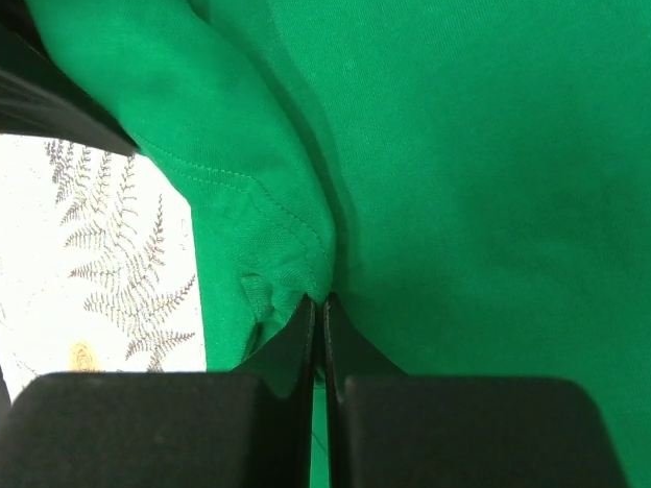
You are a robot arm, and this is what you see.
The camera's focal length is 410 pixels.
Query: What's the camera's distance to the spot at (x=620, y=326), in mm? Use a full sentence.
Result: Along the camera's viewing axis, the spot at (x=620, y=326) is 109 millimeters out.
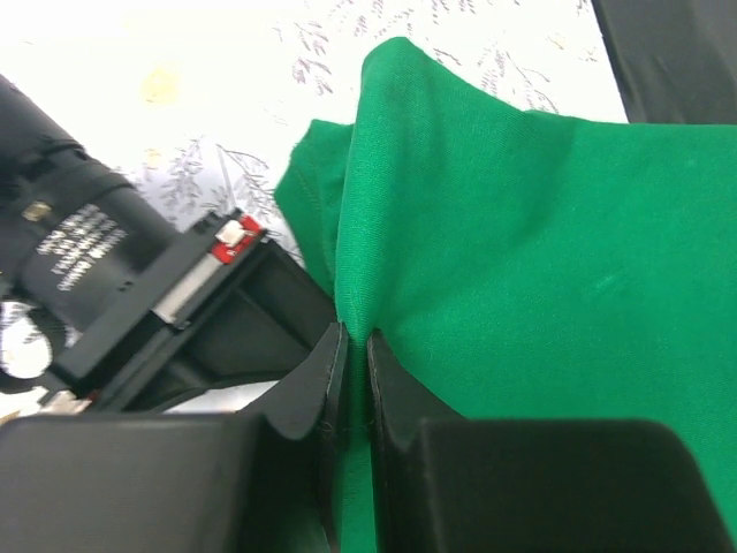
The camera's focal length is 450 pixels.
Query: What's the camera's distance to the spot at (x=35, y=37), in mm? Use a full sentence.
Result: Along the camera's viewing axis, the spot at (x=35, y=37) is 274 millimeters out.
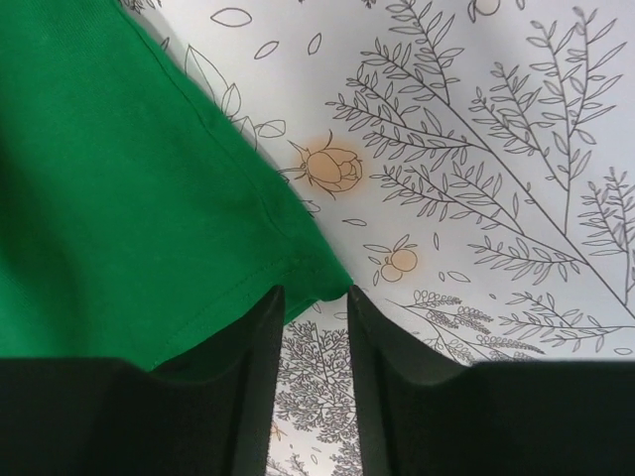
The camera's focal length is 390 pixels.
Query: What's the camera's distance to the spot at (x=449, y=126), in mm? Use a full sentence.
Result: Along the camera's viewing axis, the spot at (x=449, y=126) is 123 millimeters out.
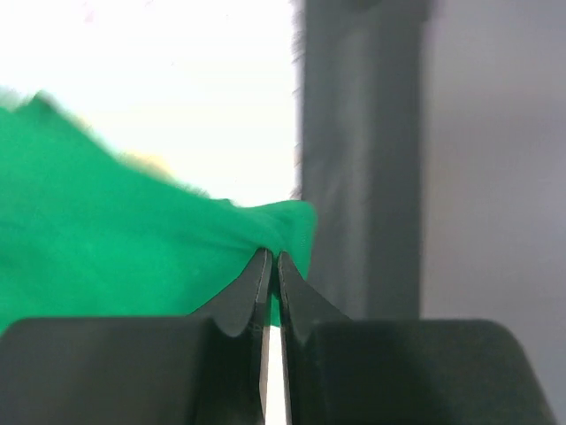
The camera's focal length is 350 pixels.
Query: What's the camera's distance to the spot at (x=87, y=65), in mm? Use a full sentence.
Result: Along the camera's viewing axis, the spot at (x=87, y=65) is 228 millimeters out.
